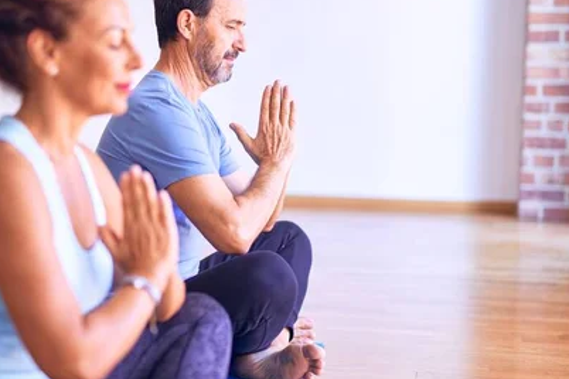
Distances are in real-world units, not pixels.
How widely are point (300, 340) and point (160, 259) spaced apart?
4.01 ft

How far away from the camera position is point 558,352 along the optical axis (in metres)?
3.12

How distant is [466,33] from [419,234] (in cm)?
159

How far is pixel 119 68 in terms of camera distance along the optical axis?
1449mm

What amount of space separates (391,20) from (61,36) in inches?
211

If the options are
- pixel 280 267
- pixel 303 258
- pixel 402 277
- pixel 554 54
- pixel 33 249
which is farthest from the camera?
pixel 554 54

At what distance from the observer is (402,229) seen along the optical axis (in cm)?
574

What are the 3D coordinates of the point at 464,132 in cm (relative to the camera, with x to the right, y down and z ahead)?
(112, -36, 659)

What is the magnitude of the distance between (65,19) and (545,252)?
403cm

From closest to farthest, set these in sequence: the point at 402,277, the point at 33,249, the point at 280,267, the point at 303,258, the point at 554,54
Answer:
the point at 33,249 → the point at 280,267 → the point at 303,258 → the point at 402,277 → the point at 554,54

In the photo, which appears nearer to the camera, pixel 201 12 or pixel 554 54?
pixel 201 12

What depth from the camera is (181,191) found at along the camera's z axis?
2.27m

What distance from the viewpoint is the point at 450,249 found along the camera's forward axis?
5041mm

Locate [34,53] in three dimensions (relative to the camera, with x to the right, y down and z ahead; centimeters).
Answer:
(-33, -18, 139)

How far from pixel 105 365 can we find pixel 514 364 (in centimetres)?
188

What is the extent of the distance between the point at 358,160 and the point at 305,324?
4068 millimetres

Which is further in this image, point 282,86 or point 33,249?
point 282,86

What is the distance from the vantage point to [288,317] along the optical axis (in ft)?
7.89

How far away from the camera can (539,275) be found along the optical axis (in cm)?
443

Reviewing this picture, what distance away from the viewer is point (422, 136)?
6633mm

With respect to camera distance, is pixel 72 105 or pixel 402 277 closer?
pixel 72 105

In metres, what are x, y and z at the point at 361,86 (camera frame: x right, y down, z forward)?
(0.49, -0.65, 6.66)

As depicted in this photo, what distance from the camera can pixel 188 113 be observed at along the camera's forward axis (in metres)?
2.37
